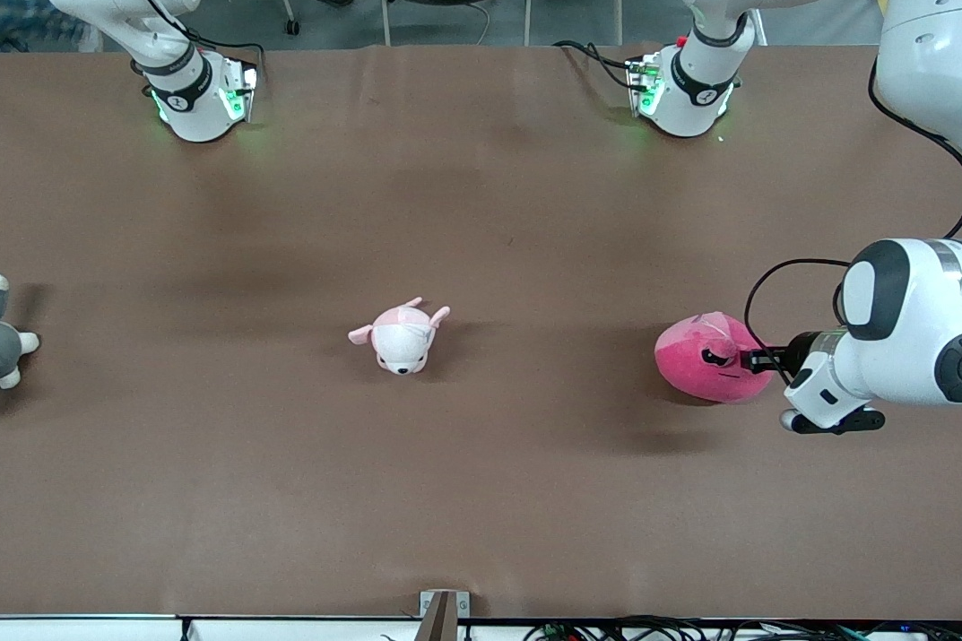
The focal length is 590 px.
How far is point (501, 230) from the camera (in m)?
1.205
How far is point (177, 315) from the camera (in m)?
1.155
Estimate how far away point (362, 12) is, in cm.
248.8
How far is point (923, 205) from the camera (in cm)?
120.8
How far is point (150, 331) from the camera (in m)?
1.141
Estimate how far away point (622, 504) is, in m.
1.013
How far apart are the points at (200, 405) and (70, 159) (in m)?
0.649
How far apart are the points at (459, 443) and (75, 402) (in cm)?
71.3
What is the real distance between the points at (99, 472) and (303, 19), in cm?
207.2
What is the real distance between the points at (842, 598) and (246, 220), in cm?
126.4
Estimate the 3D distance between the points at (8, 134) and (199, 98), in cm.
47.7
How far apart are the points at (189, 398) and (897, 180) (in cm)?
148.9
